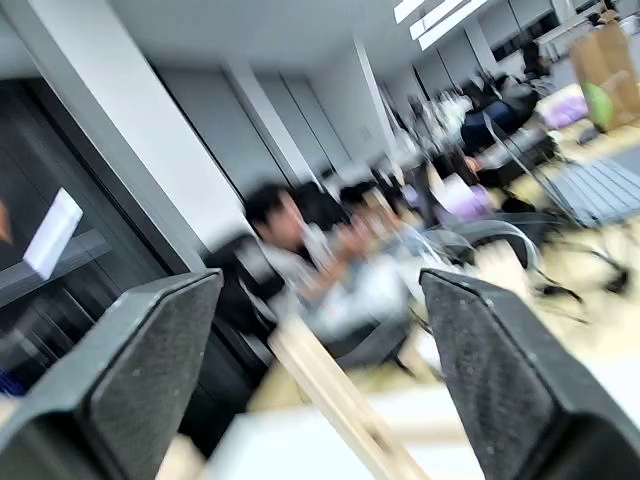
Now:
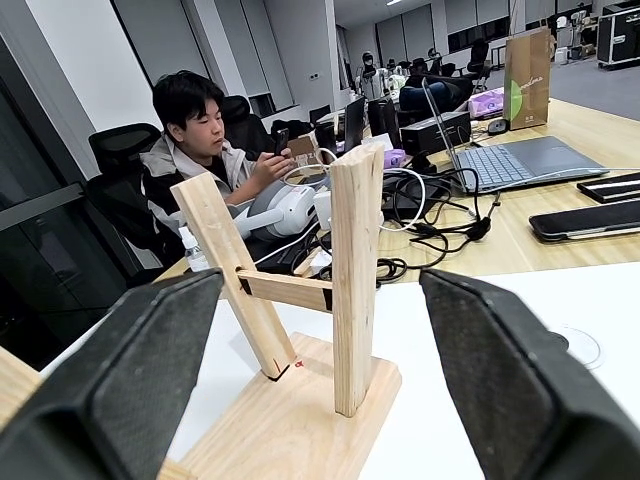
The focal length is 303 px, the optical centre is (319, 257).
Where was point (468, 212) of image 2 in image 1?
[597, 255]
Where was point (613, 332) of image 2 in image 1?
out of view
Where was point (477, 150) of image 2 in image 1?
[576, 171]
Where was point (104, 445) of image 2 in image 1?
on the gripper
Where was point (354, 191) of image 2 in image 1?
hidden
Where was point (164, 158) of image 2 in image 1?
[255, 253]
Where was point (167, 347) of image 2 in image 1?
on the gripper
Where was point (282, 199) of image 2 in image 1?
[370, 280]
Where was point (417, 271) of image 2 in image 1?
hidden
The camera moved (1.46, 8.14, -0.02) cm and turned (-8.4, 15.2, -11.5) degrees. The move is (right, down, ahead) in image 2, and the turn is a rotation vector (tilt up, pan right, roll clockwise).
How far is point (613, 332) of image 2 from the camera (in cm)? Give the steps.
In image 1: out of view, so can't triangulate
Depth by eye ≈ 28.8 cm
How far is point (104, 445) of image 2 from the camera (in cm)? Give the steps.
In image 1: it moves with the camera, so can't triangulate
Depth by eye ≈ 5.2 cm
